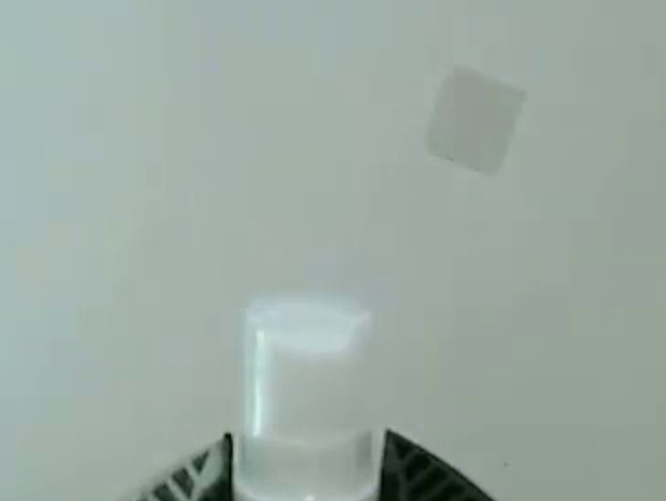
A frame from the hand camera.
Let me know the depth of the surface at <652, 119>.
Answer:
Close to 56.8cm.
Let me know the depth of the surface at <412, 379>.
Answer:
Close to 57.8cm.
Let me know the depth of the surface at <150, 297>.
Answer:
Close to 52.4cm.
Let me know the depth of the surface at <104, 476>.
Answer:
Close to 53.9cm.
